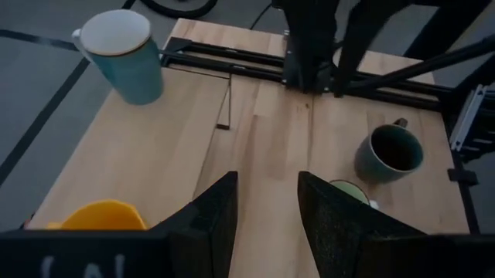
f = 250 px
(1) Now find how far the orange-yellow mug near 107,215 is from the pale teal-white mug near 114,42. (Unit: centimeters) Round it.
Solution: 22 centimeters
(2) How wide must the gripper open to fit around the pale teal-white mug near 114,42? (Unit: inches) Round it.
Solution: 4 inches
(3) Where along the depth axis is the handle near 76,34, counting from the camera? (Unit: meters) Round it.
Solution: 0.36 meters
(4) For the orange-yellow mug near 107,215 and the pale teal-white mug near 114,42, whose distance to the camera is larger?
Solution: the pale teal-white mug
